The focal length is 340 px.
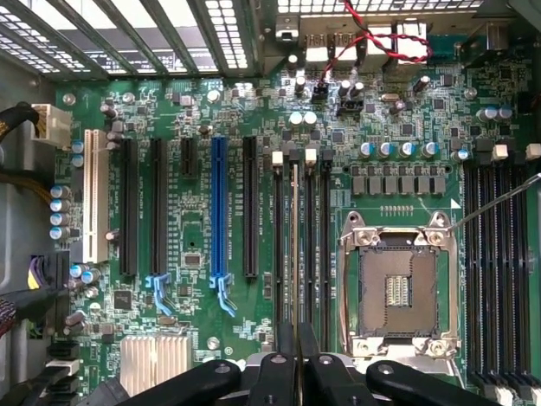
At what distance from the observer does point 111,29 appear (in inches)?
6.86

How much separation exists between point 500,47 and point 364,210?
0.125 m

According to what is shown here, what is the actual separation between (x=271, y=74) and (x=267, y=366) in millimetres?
188

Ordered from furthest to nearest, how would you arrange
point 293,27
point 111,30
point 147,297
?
1. point 147,297
2. point 293,27
3. point 111,30

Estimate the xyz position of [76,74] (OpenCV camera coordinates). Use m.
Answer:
(-0.129, -0.085, 0.225)

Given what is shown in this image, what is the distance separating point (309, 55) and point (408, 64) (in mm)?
59

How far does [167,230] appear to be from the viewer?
0.230 metres

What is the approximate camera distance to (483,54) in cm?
20.8

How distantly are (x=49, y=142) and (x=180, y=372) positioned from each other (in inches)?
6.77

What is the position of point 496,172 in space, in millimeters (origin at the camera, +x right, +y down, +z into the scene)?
(148, -20, 221)

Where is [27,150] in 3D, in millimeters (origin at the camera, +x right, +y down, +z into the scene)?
(-156, -34, 216)

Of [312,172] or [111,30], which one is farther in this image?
[312,172]

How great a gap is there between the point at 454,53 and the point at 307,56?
3.89 inches

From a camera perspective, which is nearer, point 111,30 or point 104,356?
point 111,30

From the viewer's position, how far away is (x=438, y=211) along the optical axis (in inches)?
8.77

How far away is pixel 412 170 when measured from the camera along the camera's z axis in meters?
0.225

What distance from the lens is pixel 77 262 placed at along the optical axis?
0.228 metres

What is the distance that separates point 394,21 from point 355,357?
0.206 metres

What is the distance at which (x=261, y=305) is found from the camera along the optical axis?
226mm

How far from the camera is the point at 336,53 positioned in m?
0.214

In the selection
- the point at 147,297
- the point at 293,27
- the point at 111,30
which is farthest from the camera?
the point at 147,297

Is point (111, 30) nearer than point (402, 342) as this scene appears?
Yes

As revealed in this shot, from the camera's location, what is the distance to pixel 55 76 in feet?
0.745
